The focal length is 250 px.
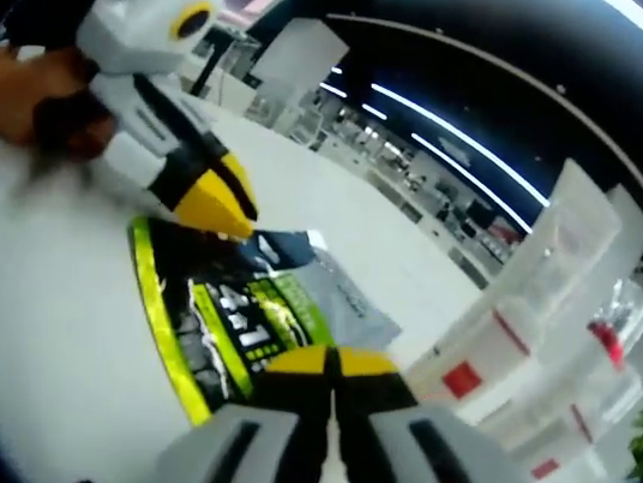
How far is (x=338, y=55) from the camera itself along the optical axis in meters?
4.036

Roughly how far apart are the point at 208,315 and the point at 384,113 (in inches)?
230.93

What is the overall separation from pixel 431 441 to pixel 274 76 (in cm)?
491.3

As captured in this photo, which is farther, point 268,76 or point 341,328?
point 268,76

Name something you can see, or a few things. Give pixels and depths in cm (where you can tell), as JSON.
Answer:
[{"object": "blue sachet", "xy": [300, 256], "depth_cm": 19.2}, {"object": "tall white tube", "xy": [574, 234]}]

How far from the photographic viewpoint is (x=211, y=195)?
124 mm

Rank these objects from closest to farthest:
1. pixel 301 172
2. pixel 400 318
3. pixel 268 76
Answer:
pixel 400 318 → pixel 301 172 → pixel 268 76

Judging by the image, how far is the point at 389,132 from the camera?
5.203 meters

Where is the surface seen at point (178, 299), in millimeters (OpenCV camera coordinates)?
(-65, 27, 99)

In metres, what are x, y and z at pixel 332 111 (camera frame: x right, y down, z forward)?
(0.234, -2.941, 5.151)

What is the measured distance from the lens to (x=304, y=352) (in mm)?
105

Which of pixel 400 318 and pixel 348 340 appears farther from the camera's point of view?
pixel 400 318

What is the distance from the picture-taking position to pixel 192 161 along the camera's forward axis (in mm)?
118

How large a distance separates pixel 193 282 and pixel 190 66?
2010 millimetres

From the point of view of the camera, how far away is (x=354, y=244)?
311 mm

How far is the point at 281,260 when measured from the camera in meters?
0.175

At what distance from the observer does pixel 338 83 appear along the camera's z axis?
4887mm

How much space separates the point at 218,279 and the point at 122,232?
0.062m
